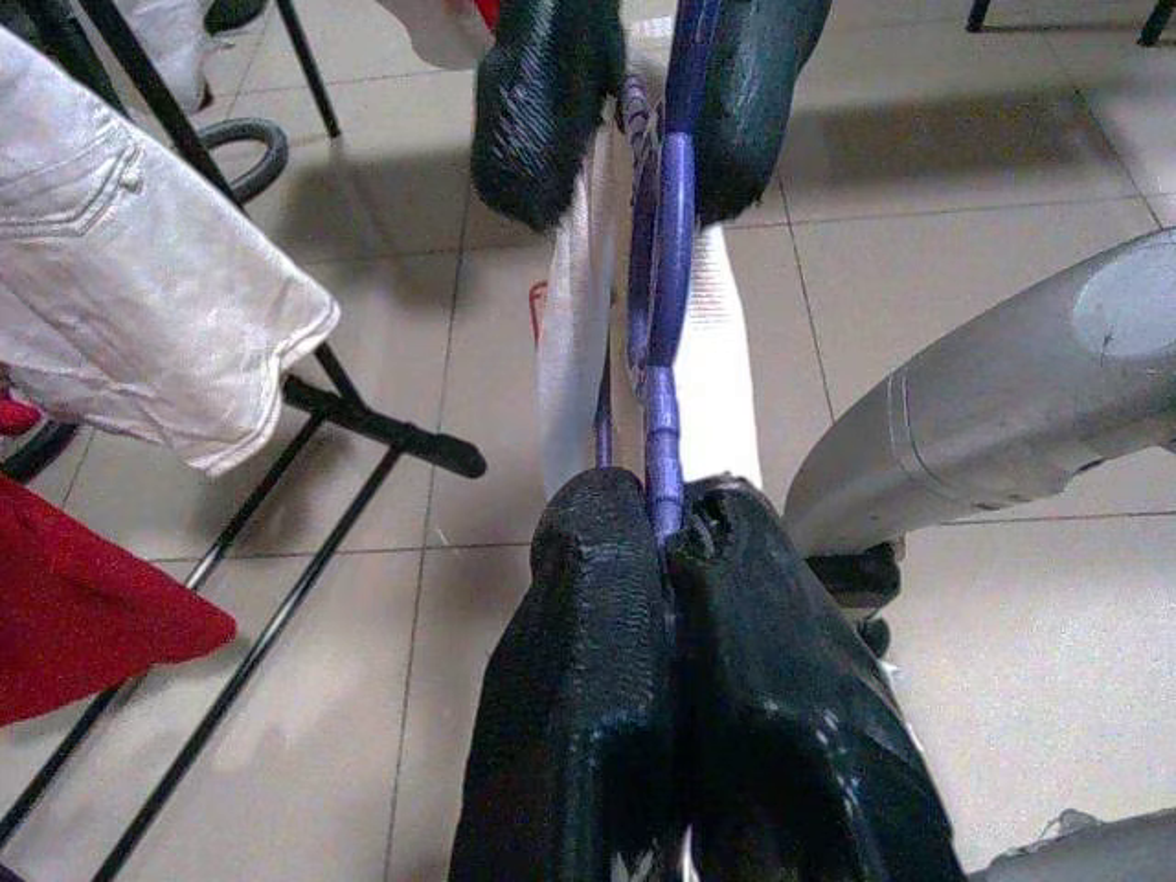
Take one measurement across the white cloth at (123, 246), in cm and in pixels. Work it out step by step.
Actual size ≈ 20.9 cm
Edge pixels: (18, 387), (185, 165)
Apparent size = √((185 − 18)² + (387 − 165)²) = 278 px
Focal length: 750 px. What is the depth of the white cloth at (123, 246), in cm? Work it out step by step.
Distance = focal length × actual size ÷ apparent size = 750 × 20.9 ÷ 278 = 56.4 cm
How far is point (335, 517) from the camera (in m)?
1.01
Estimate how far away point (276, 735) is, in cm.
87.8
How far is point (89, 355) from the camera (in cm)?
53.4
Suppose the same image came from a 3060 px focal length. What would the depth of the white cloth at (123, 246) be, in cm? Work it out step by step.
Distance = focal length × actual size ÷ apparent size = 3060 × 20.9 ÷ 278 = 230.1 cm
